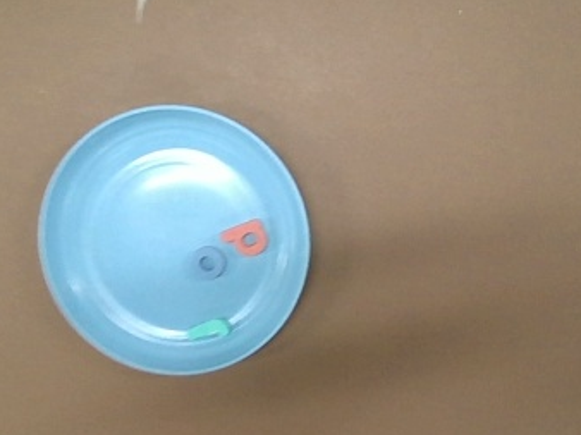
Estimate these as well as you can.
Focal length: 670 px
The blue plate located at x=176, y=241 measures 20 cm across.
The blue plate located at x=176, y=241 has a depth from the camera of 50 cm.
